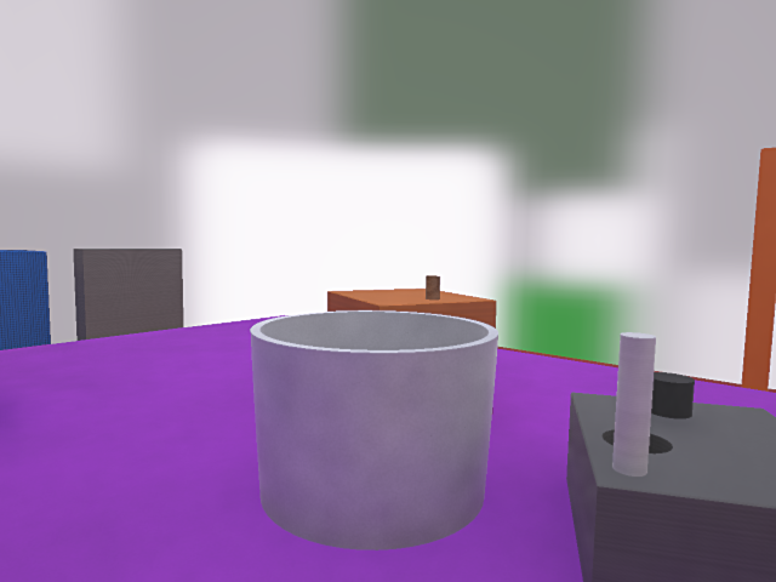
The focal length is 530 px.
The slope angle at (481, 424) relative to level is 87 degrees.
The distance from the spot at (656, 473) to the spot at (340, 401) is 4 in.
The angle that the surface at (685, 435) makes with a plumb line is 90 degrees.
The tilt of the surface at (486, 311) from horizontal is 90 degrees.
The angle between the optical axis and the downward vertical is 84 degrees.
